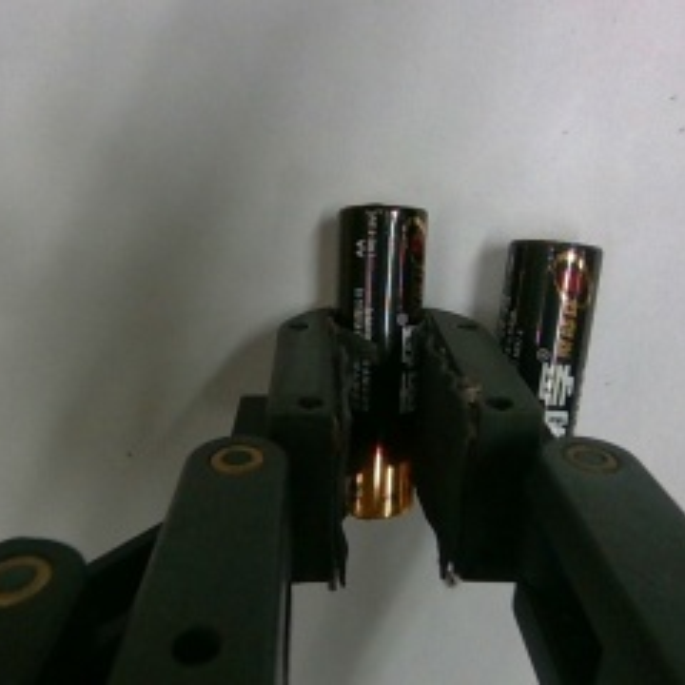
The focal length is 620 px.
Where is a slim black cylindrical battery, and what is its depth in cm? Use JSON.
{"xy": [552, 272], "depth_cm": 9.0}
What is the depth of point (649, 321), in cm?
10.4
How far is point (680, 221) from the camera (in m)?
0.10
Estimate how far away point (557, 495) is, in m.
0.06
